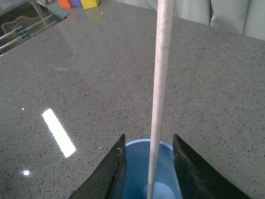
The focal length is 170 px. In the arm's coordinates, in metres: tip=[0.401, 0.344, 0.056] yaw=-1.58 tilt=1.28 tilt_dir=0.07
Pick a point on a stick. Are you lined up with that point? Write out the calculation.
Stick: at (159, 91)
Going straight down, the gripper lands at: (165, 197)
Gap right in the picture ≈ 0.013 m (as if seen from straight overhead; perspective puts the point's pixel left of the landing spot)
Gap up in the picture ≈ 0.004 m
Picture right, in the arm's axes = (cos(yaw), sin(yaw)) = (cos(-1.58), sin(-1.58)) = (-0.009, -1.000)
Picture up, in the arm's axes = (-sin(yaw), cos(yaw)) = (1.000, -0.009)
Move = gap right * picture right + gap up * picture up = 0.013 * (-0.009, -1.000) + 0.004 * (1.000, -0.009) = (0.004, -0.013) m
Target = tip + move = (0.401, 0.344) + (0.004, -0.013) = (0.405, 0.331) m
Distance to move = sqrt(0.004^2 + (-0.013)^2) = 0.014 m
Lined up (within 0.02 m)? 0.014 < 0.02, so yes
